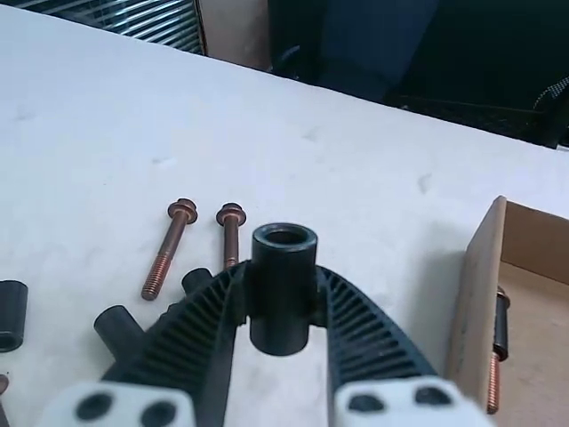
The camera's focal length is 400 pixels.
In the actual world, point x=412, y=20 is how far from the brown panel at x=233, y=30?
1272 millimeters
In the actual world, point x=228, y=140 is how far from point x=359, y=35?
295 millimeters
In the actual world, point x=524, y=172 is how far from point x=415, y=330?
218 millimeters
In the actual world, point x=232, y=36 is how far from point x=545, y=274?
1609 millimeters
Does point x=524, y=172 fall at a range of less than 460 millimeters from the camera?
yep
